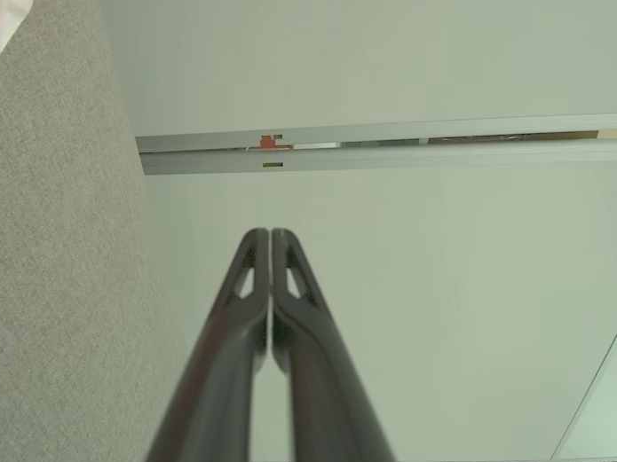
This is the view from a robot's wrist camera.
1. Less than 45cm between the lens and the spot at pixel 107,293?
yep
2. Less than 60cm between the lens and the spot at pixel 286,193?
nope
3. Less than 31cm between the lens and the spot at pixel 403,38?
nope
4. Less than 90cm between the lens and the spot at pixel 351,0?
yep
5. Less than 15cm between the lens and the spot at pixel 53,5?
nope
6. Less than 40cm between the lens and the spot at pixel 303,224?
nope
